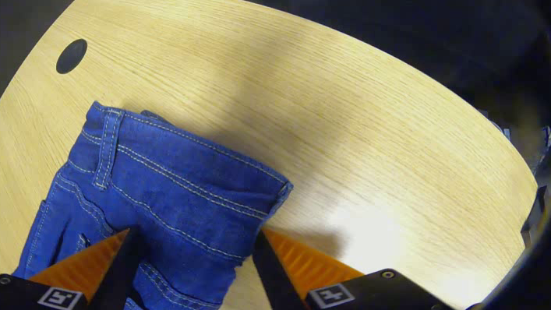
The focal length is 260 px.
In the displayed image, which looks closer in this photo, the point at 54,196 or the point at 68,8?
the point at 54,196

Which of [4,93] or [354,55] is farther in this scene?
[4,93]

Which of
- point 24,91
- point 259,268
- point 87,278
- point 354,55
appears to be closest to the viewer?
point 87,278

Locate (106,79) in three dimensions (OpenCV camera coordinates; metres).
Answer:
(-0.142, -0.074, 0.168)

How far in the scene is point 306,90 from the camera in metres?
0.150

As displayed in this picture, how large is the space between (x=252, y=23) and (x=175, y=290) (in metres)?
0.211

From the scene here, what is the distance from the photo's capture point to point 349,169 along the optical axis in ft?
0.455

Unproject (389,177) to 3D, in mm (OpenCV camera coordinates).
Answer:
(68, 16, 136)

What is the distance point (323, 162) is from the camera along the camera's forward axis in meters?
0.141

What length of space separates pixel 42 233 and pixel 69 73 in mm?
188

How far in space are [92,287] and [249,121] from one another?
130 mm

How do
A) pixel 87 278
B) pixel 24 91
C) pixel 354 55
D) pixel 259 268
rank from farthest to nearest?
pixel 24 91, pixel 354 55, pixel 259 268, pixel 87 278

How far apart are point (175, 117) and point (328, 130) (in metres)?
0.099

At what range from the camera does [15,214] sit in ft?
0.490

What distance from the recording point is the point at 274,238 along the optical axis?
12.5cm

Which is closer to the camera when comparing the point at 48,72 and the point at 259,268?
the point at 259,268

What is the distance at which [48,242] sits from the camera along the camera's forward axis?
0.127 metres

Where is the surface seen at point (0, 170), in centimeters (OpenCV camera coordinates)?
(-32.8, 3.7, 16.3)

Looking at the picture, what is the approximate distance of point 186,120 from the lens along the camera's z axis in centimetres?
15.3

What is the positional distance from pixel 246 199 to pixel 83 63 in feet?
0.731

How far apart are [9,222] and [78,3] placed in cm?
36.1

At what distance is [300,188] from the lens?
0.455 feet

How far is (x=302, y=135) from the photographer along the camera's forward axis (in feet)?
0.473
